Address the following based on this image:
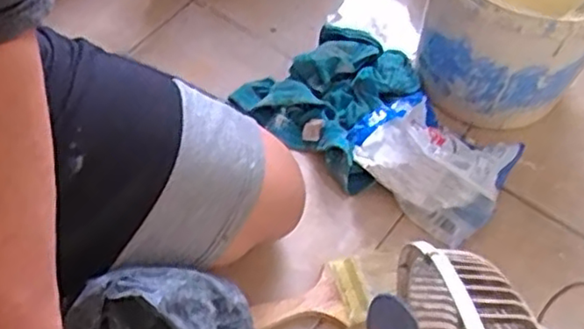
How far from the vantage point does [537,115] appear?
0.775 metres

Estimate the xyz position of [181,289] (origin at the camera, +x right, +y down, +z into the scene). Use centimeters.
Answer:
(-8.8, 9.7, 51.3)

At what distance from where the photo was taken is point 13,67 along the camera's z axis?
35.5 centimetres

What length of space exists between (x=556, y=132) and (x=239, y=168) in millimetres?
421

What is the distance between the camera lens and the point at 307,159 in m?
0.742

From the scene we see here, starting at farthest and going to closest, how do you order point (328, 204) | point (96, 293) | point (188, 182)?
point (328, 204)
point (188, 182)
point (96, 293)

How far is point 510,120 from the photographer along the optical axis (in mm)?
770

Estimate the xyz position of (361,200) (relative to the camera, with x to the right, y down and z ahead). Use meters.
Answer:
(0.076, 0.039, 0.727)

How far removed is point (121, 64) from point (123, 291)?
18.0cm

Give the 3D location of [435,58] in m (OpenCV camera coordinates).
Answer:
(0.161, -0.120, 0.735)

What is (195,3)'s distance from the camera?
881 mm

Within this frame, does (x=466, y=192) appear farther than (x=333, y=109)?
No

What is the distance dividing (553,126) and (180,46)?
1.572 ft

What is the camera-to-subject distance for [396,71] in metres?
0.778

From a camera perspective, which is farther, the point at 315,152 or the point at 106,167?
the point at 315,152

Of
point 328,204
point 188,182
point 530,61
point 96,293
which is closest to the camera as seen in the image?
point 96,293

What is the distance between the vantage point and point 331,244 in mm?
700

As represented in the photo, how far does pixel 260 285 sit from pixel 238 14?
386 millimetres

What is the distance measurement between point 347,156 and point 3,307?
15.92 inches

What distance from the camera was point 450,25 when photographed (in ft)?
2.242

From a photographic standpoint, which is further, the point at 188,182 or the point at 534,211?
the point at 534,211

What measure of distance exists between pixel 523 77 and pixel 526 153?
10.6cm

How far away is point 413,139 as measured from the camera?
65.9cm
